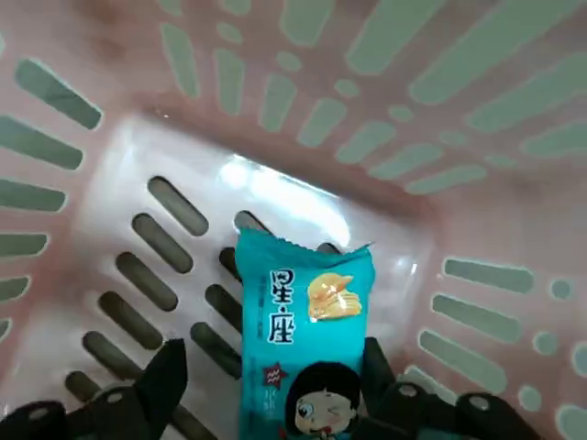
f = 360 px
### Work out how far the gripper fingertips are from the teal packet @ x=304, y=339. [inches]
1.6 in

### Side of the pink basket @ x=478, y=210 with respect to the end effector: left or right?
Right

